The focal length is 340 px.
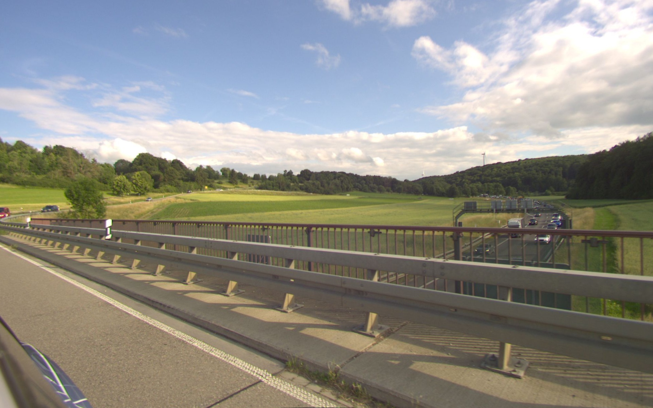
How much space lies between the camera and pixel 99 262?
8.85 metres

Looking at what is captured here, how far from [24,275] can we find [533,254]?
10.5 meters

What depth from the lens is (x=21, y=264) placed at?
33.4 ft

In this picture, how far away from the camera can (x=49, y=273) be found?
830 cm

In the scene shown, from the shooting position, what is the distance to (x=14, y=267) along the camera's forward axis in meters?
9.57

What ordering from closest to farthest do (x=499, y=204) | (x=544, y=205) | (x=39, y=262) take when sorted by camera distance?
(x=39, y=262), (x=544, y=205), (x=499, y=204)

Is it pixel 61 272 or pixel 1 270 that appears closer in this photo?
pixel 61 272

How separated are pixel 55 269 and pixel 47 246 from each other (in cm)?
674

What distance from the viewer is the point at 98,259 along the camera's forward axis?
9753mm

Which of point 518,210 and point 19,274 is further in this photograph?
point 518,210

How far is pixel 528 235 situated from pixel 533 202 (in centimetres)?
4932

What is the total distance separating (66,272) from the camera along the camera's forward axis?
852 cm

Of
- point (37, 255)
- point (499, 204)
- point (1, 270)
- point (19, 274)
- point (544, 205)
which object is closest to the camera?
point (19, 274)

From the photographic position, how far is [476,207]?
164 feet

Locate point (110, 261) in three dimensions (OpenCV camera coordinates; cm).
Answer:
(-552, 149, 888)

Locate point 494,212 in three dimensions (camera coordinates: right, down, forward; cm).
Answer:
(2427, 132, 4758)

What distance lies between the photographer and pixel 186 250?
825cm

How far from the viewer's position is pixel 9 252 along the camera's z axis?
14.3 meters

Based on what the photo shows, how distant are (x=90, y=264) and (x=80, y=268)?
51 centimetres

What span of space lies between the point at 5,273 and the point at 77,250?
124 inches

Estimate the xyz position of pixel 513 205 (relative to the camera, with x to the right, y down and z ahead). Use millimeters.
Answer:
(26611, 333, 47067)

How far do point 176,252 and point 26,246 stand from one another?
12001mm
